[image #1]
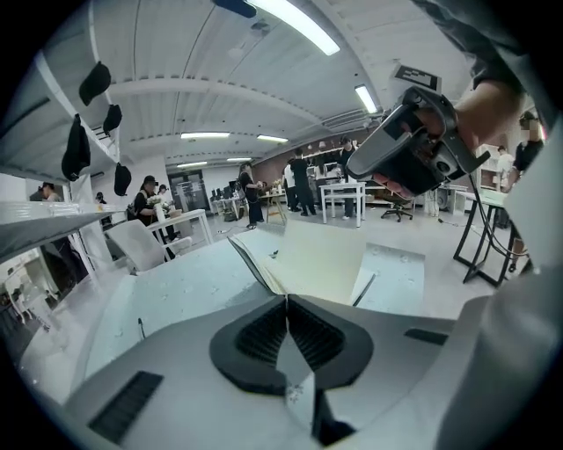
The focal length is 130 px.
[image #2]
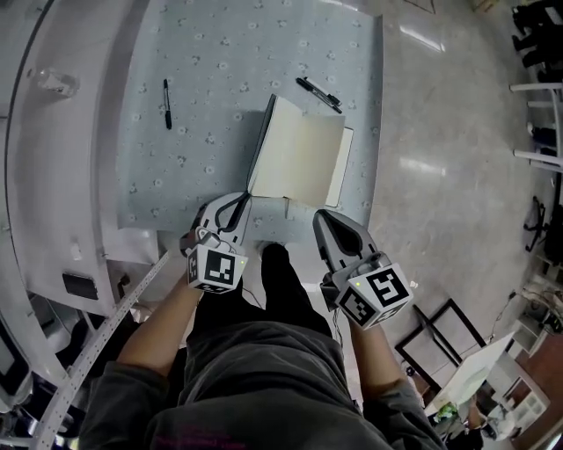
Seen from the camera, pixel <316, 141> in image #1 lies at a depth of 14.2 ft.
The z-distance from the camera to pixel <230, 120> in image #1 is 9.2 ft.
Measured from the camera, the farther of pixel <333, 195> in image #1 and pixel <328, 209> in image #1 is pixel <328, 209> in image #1.
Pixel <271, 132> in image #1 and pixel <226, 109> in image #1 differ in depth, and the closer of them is pixel <226, 109> in image #1.
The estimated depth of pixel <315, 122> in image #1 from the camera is 10.8 ft.
